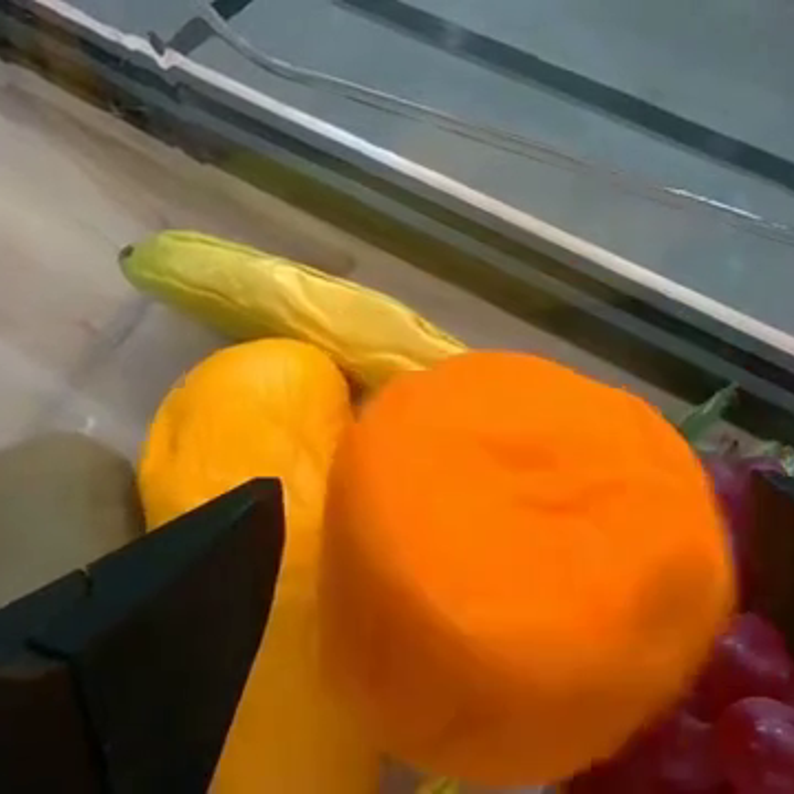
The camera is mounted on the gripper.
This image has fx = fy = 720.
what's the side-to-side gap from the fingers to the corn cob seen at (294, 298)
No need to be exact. Probably 2 in to the left.
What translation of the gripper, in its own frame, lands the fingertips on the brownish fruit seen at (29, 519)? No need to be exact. Go 4 in to the left, 1 in down and 1 in forward.
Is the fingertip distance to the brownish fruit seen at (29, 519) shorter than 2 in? no
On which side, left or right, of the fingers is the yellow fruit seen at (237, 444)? Left, no doubt.
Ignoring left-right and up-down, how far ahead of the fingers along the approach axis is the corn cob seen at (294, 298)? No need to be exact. Something like 4 in.
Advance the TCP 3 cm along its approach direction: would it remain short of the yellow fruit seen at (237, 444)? yes
